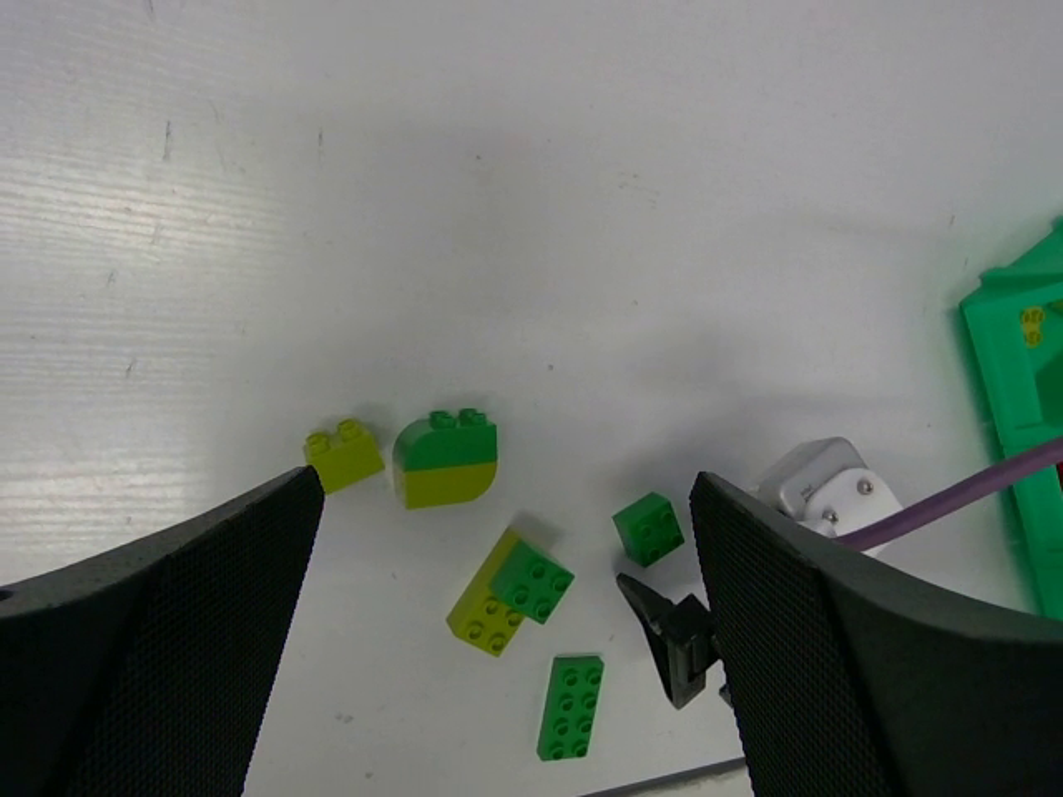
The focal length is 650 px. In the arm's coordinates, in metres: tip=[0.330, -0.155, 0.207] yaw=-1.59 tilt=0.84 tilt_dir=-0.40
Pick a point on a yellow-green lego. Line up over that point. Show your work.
Yellow-green lego: pixel (346, 454)
Going straight down, the gripper lands at: (371, 394)
Error right in the image ≈ -0.017 m
Error up in the image ≈ -0.024 m
Image right, in the arm's axes = (cos(yaw), sin(yaw)) = (cos(-1.59), sin(-1.59)) = (-0.019, -1.000)
Image up, in the arm's axes = (-sin(yaw), cos(yaw)) = (1.000, -0.019)
Move = error right × image right + error up × image up = -0.017 × (-0.019, -1.000) + (-0.024) × (1.000, -0.019) = (-0.024, 0.017) m
Goal = tip + move = (0.330, -0.155) + (-0.024, 0.017) = (0.306, -0.138) m
Distance to move = √((-0.024)² + 0.017²) = 0.029 m
Lined up before moving (within 0.02 m)? 0.029 ≥ 0.02, so no
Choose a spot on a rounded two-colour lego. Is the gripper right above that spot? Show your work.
Rounded two-colour lego: pixel (447, 460)
Going straight down, the gripper lands at: (371, 394)
Error right in the image ≈ 0.032 m
Error up in the image ≈ -0.030 m
Image right, in the arm's axes = (cos(yaw), sin(yaw)) = (cos(-1.59), sin(-1.59)) = (-0.019, -1.000)
Image up, in the arm's axes = (-sin(yaw), cos(yaw)) = (1.000, -0.019)
Move = error right × image right + error up × image up = 0.032 × (-0.019, -1.000) + (-0.030) × (1.000, -0.019) = (-0.031, -0.031) m
Goal = tip + move = (0.330, -0.155) + (-0.031, -0.031) = (0.299, -0.186) m
Distance to move = √((-0.031)² + (-0.031)²) = 0.044 m
Lined up (within 0.02 m)? 0.044 ≥ 0.02, so no
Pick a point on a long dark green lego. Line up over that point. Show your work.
Long dark green lego: pixel (570, 706)
Going straight down, the gripper lands at: (371, 394)
Error right in the image ≈ 0.115 m
Error up in the image ≈ -0.194 m
Image right, in the arm's axes = (cos(yaw), sin(yaw)) = (cos(-1.59), sin(-1.59)) = (-0.019, -1.000)
Image up, in the arm's axes = (-sin(yaw), cos(yaw)) = (1.000, -0.019)
Move = error right × image right + error up × image up = 0.115 × (-0.019, -1.000) + (-0.194) × (1.000, -0.019) = (-0.196, -0.111) m
Goal = tip + move = (0.330, -0.155) + (-0.196, -0.111) = (0.134, -0.266) m
Distance to move = √((-0.196)² + (-0.111)²) = 0.225 m
Lined up before moving (within 0.02 m)? 0.225 ≥ 0.02, so no
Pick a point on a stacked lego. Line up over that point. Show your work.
Stacked lego: pixel (510, 593)
Going straight down, the gripper lands at: (371, 394)
Error right in the image ≈ 0.064 m
Error up in the image ≈ -0.102 m
Image right, in the arm's axes = (cos(yaw), sin(yaw)) = (cos(-1.59), sin(-1.59)) = (-0.019, -1.000)
Image up, in the arm's axes = (-sin(yaw), cos(yaw)) = (1.000, -0.019)
Move = error right × image right + error up × image up = 0.064 × (-0.019, -1.000) + (-0.102) × (1.000, -0.019) = (-0.103, -0.062) m
Goal = tip + move = (0.330, -0.155) + (-0.103, -0.062) = (0.227, -0.217) m
Distance to move = √((-0.103)² + (-0.062)²) = 0.120 m
Lined up before moving (within 0.02 m)? 0.120 ≥ 0.02, so no
